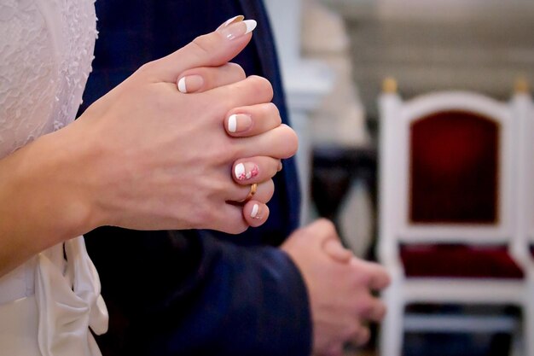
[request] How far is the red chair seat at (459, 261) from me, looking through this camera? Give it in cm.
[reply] Measured from the camera, the red chair seat at (459, 261) is 366.4 centimeters away.
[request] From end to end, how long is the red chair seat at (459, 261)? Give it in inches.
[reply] The longest side of the red chair seat at (459, 261) is approximately 16.5 inches.
